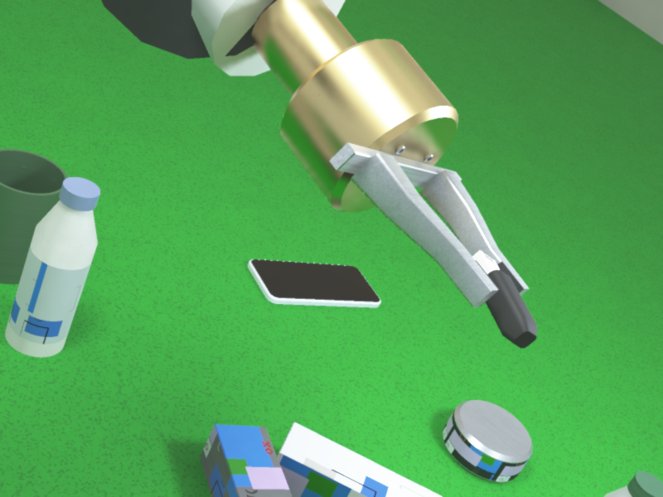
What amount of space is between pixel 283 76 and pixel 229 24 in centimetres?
3.5

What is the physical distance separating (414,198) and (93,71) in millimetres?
1046

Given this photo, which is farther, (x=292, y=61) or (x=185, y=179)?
(x=185, y=179)

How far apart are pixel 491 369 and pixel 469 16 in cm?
165.0

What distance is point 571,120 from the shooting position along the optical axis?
211.1 centimetres

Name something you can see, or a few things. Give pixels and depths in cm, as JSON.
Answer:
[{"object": "mug", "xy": [23, 205], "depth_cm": 85.2}, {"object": "plug", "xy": [508, 306], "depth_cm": 41.2}]

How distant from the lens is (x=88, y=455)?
29.85 inches

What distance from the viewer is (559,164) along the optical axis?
1.826 m

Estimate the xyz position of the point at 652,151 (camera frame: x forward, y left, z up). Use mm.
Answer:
(2157, -715, 215)

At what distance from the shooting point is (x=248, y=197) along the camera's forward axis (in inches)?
48.15

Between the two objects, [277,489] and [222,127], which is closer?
[277,489]

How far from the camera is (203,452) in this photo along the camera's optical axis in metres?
0.798

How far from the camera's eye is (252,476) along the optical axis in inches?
29.61

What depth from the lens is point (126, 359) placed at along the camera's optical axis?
0.872 meters

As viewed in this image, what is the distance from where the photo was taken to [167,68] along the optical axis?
1.470 meters

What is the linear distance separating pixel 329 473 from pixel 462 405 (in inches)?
8.32

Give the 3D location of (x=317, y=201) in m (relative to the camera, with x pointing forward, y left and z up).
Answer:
(1.291, 0.018, 0.062)

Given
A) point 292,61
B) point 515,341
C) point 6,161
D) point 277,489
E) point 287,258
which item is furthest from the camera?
point 287,258
